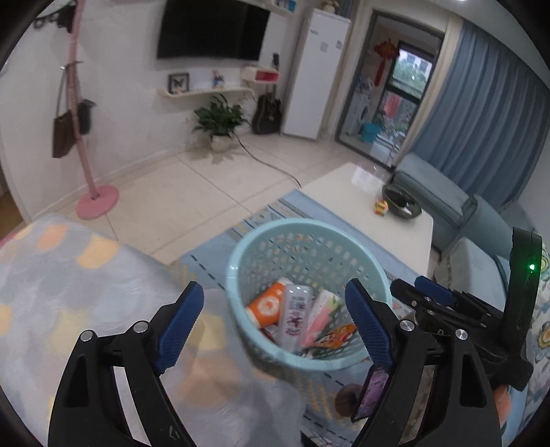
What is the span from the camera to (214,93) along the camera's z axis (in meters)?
1.60

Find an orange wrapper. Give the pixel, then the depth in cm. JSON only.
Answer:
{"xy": [267, 306], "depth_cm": 40.7}

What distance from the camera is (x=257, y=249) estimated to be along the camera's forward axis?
14.41 inches

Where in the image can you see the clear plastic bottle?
[293, 318]

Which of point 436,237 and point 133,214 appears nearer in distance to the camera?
point 133,214

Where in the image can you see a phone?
(373, 392)

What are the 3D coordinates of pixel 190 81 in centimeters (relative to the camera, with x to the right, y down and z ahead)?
(-70.4, -122.3, 135.6)

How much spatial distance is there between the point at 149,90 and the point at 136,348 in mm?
1764

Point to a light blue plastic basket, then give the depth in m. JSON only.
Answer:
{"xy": [241, 248], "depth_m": 0.321}

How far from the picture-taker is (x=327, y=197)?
0.93m

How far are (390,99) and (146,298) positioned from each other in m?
4.44

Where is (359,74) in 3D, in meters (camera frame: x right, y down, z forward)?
(1.128, -2.063, 2.133)

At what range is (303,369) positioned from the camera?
0.685 ft

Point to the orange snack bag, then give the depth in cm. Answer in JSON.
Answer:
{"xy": [339, 335], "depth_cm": 34.1}

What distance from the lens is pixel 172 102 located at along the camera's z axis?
135.4cm

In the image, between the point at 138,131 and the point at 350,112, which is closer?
the point at 138,131

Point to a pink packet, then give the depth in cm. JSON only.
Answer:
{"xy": [320, 314], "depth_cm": 39.6}

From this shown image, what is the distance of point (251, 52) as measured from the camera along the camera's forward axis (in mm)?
1496

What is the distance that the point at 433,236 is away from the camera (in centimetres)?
140.9

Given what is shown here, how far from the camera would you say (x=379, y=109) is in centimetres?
326.0

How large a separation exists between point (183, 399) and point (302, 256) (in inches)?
14.39

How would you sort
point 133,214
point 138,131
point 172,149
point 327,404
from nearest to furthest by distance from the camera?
point 327,404
point 133,214
point 138,131
point 172,149

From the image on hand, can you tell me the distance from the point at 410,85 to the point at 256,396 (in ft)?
14.67
